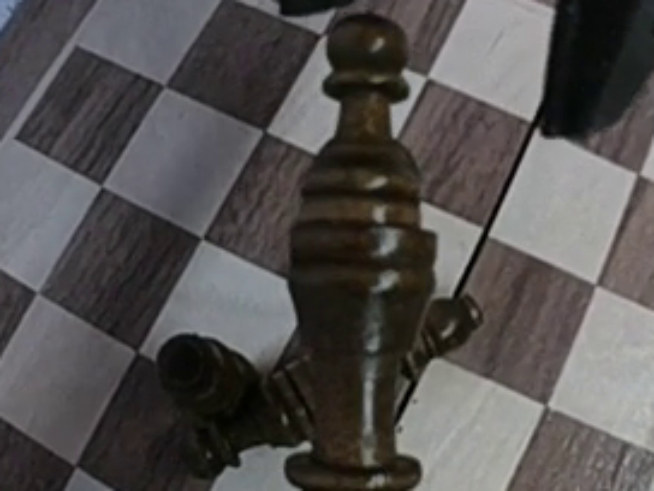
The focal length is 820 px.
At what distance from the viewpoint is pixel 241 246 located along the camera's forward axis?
191mm

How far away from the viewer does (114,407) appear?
18.2 cm

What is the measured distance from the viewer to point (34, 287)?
0.626ft

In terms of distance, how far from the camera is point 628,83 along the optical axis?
0.09 meters

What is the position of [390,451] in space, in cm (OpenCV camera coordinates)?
(0.7, 2.4, 9.4)

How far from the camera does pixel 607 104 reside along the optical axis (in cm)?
9.0

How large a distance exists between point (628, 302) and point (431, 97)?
6.9cm

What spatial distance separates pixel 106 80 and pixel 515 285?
0.12 meters

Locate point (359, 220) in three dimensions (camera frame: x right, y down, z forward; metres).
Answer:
(0.004, -0.003, 0.092)

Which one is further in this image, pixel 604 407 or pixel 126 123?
pixel 126 123

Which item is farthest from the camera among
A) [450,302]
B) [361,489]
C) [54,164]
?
[54,164]

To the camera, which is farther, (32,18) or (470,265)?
(32,18)

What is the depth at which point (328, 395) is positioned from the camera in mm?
93

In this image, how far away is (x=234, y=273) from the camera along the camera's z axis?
0.621ft

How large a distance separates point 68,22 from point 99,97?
0.03m

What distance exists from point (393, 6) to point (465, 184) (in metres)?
0.05

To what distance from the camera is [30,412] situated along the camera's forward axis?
18.2 centimetres

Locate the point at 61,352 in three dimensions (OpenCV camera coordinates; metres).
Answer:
(-0.062, 0.026, 0.186)

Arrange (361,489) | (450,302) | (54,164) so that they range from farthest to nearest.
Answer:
(54,164) → (450,302) → (361,489)

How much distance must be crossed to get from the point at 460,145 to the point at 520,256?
3.1 centimetres

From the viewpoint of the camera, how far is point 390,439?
0.09 m

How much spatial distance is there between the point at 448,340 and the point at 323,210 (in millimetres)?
87

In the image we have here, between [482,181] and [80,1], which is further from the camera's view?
[80,1]
